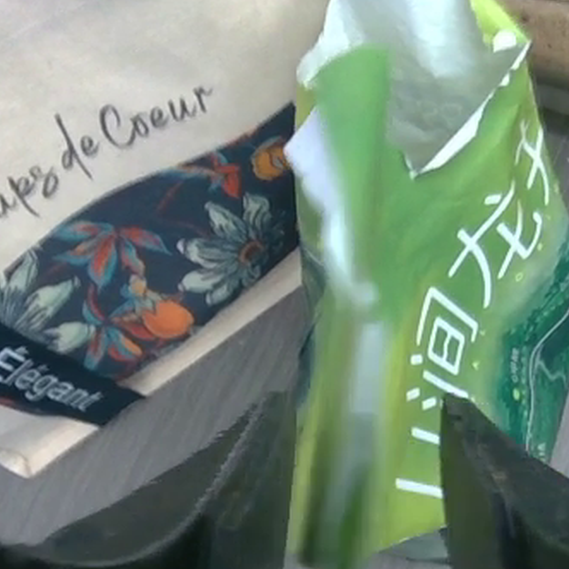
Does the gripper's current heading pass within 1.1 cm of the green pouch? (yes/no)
No.

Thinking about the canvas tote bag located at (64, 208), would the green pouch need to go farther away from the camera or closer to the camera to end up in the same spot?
Farther.

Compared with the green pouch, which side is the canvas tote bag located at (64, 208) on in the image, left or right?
Left.

